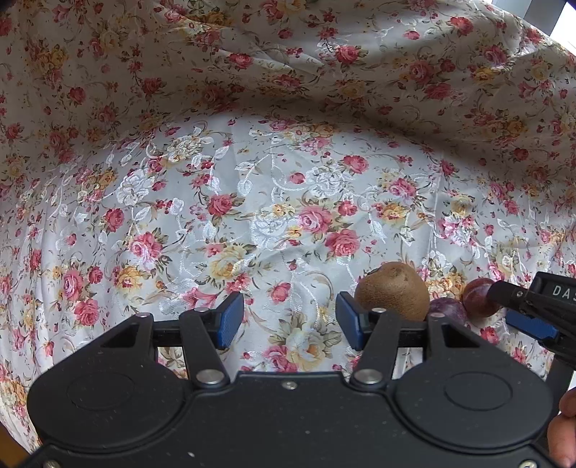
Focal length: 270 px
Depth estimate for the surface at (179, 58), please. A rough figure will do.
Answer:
Roughly 223 millimetres
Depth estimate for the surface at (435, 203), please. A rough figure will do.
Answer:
Roughly 231 millimetres
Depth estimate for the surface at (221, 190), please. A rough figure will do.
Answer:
Roughly 229 millimetres
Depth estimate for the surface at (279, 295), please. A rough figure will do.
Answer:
Roughly 193 millimetres
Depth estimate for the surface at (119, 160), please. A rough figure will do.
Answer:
Roughly 248 millimetres
